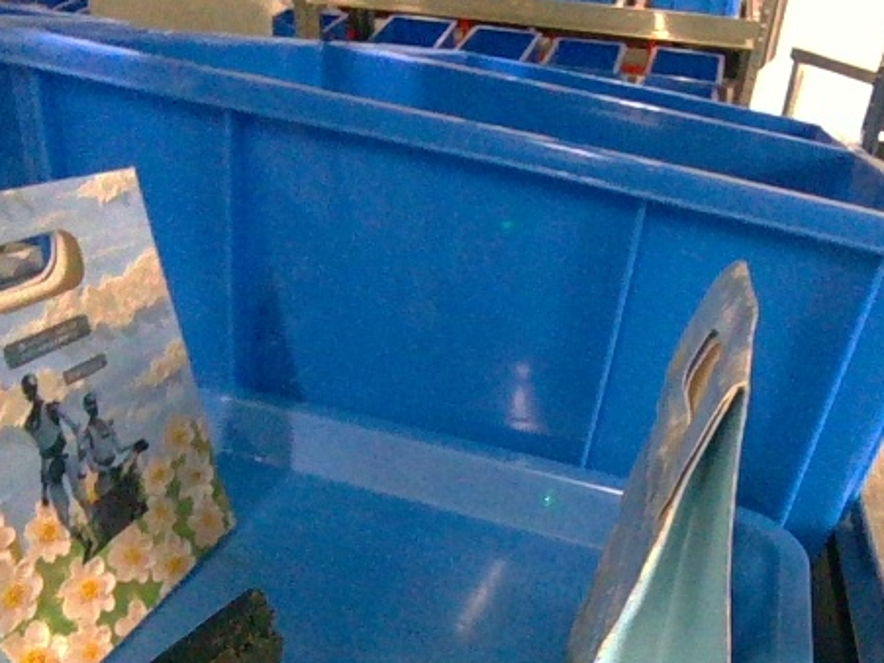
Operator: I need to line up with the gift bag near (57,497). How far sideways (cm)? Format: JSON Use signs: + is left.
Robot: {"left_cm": 16.8}
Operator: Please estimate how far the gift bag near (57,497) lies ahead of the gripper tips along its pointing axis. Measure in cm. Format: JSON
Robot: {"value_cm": 13.6}
